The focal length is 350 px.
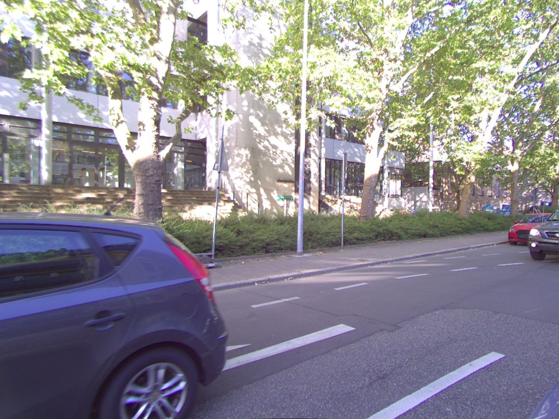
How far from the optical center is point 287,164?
20.7m

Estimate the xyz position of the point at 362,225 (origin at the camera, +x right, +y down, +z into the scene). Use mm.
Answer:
(3237, 573, 13333)

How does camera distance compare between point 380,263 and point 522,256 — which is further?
point 522,256

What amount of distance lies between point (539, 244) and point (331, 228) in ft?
20.7

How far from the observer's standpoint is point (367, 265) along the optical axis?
9595 millimetres

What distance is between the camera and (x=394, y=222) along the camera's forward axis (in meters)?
15.3

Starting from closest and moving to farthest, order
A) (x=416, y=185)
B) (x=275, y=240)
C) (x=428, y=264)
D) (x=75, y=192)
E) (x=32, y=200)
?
(x=428, y=264)
(x=275, y=240)
(x=32, y=200)
(x=75, y=192)
(x=416, y=185)

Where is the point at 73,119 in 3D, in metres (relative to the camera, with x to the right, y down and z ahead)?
(-10.57, -4.44, 18.25)

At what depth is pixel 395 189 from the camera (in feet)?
120

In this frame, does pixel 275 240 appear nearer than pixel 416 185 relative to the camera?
Yes

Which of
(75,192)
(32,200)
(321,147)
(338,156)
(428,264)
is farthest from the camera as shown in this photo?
(338,156)

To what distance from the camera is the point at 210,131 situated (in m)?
20.6

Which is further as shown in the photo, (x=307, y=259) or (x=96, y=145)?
(x=96, y=145)

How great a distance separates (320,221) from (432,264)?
417 centimetres

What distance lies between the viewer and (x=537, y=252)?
408 inches

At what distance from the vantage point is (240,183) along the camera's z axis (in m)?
19.1

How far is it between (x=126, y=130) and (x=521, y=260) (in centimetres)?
1151

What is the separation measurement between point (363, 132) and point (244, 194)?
8.06m

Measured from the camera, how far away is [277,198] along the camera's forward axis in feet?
66.5

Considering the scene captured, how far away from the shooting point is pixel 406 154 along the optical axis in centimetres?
4529

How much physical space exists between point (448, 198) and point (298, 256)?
4483 centimetres

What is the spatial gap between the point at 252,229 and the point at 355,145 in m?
23.6

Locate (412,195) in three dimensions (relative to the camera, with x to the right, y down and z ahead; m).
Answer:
(17.93, -1.79, 45.88)
